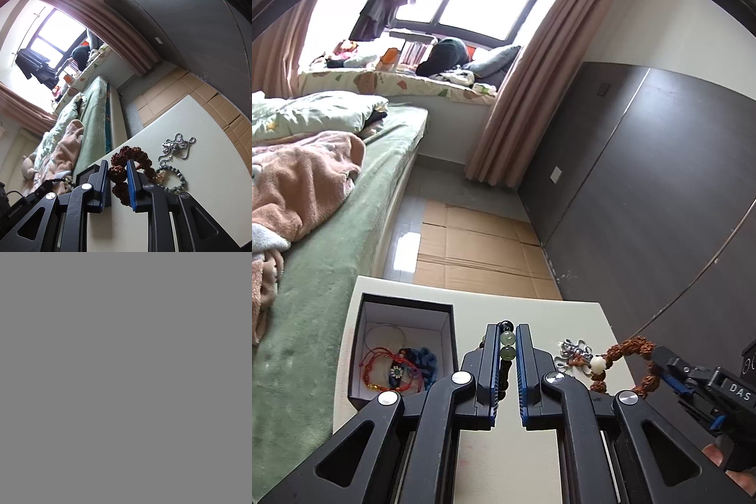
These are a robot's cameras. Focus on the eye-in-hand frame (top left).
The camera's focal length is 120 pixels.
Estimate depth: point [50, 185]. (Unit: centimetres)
16.7
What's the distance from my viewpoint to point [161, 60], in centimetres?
148.5
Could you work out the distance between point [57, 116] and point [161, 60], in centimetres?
194.8
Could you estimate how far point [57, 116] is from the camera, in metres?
1.904
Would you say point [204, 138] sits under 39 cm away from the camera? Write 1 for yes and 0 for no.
1
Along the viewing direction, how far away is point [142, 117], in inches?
44.4
